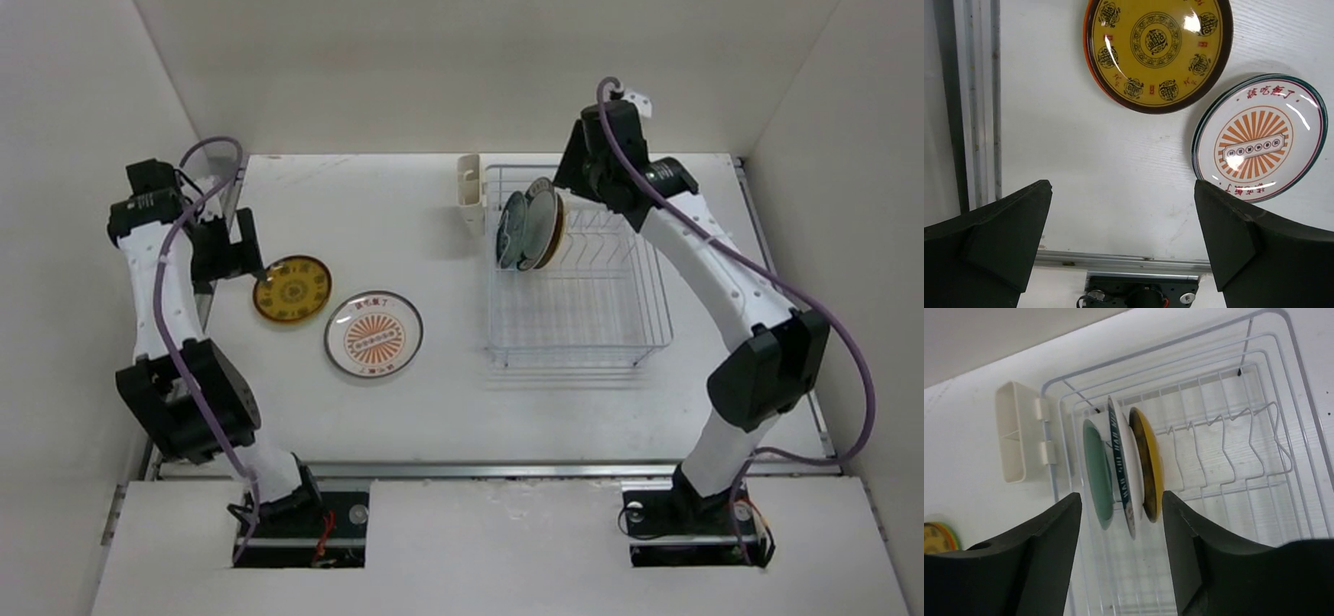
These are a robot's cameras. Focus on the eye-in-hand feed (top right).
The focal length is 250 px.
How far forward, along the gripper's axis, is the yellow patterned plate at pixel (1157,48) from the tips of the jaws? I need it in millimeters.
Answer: 174
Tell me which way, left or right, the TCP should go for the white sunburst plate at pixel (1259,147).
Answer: right
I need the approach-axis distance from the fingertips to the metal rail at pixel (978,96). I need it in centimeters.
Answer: 17.1
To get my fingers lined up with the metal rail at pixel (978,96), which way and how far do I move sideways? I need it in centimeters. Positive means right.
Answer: -18.2
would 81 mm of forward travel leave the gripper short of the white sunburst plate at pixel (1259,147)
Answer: Yes.
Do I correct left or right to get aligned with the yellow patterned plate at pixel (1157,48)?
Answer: right
